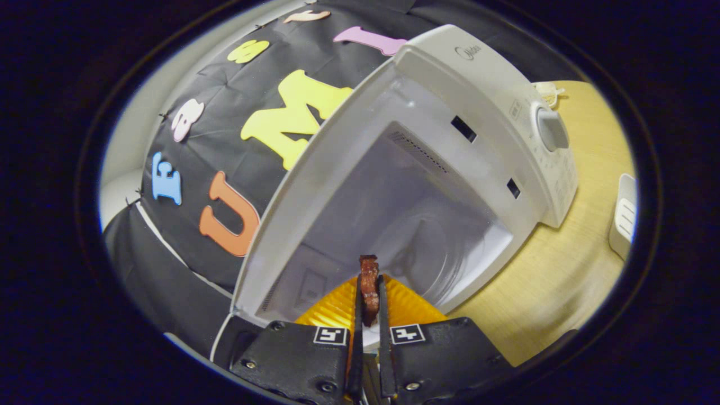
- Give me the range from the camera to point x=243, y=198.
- 538 millimeters.
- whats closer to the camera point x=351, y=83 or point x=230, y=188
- Point x=351, y=83 is closer to the camera.
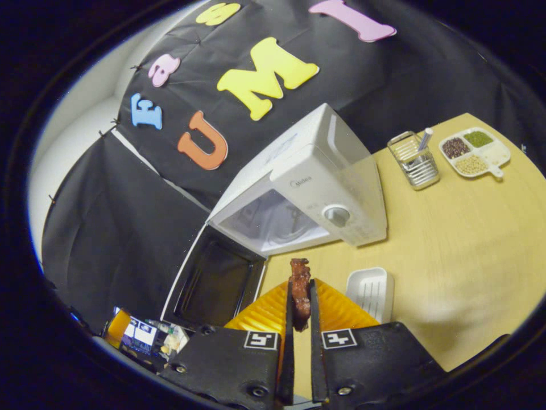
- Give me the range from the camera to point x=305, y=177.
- 239 millimeters.
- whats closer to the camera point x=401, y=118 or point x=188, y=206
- Point x=401, y=118 is closer to the camera.
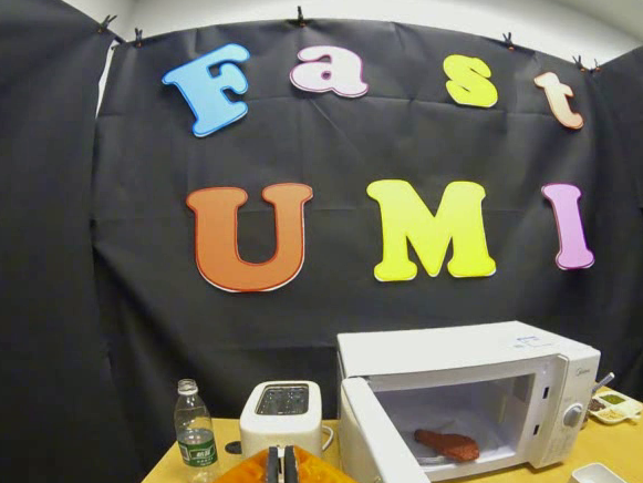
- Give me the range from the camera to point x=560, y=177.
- 892 millimeters.
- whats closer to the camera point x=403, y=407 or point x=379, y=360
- Point x=379, y=360 is closer to the camera.
